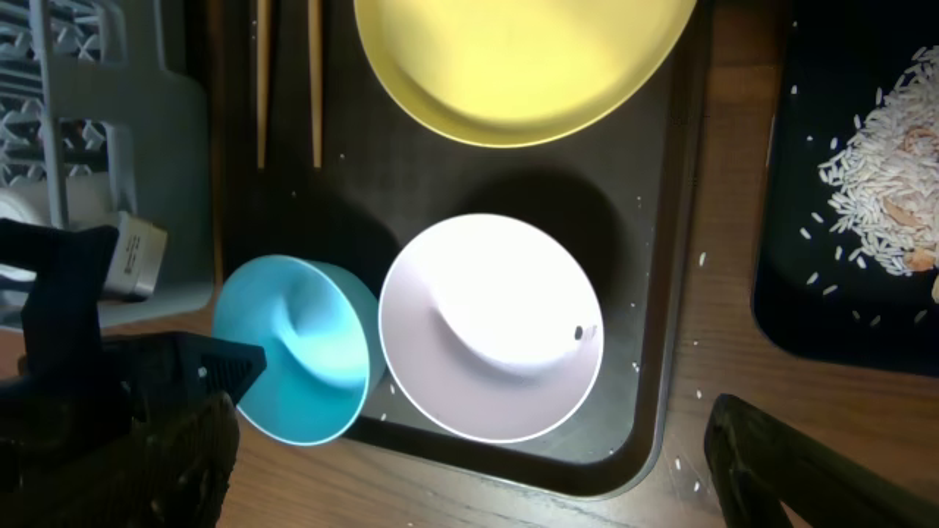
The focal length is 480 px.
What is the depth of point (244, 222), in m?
0.347
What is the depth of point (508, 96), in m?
0.267
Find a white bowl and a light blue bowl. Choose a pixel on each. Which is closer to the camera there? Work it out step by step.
White bowl: pixel (490, 320), depth ≈ 28.9 cm
Light blue bowl: pixel (298, 308), depth ≈ 33.6 cm
Comparison: 28.9 < 33.6
Closer to the camera: white bowl
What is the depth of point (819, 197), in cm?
22.7
